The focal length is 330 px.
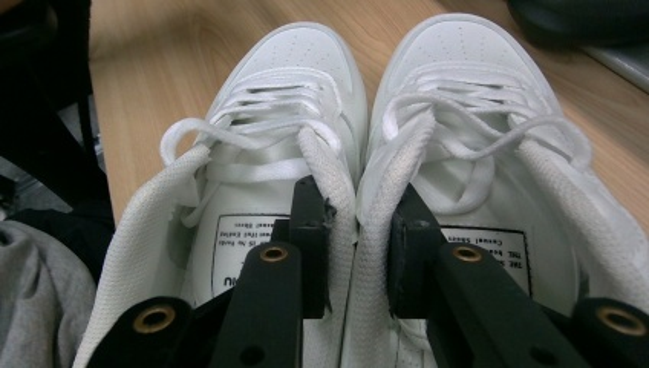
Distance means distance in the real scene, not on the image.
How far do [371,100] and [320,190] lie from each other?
0.566 feet

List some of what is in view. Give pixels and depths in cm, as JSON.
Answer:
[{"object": "white sneakers", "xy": [360, 154], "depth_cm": 16.9}]

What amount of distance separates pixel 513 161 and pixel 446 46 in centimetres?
10.0

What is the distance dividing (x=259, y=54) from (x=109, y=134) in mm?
184

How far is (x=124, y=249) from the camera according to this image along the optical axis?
0.088 meters

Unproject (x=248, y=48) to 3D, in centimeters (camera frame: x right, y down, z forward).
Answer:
(-7.1, -12.8, 31.4)

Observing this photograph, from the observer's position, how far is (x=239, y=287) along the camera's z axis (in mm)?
62

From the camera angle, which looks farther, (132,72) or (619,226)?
(132,72)

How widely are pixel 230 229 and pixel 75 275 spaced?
0.617ft

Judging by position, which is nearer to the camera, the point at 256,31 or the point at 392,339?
the point at 392,339

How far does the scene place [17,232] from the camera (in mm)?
250

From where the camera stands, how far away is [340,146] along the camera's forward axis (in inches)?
5.11

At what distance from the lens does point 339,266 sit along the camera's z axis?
0.092m

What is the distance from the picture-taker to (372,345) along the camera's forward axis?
0.090 meters

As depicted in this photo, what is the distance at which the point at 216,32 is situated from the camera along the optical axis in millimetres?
335

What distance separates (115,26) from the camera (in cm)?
37.9

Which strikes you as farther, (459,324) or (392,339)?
(392,339)

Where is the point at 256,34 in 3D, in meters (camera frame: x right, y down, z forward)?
(-0.065, -0.144, 0.321)
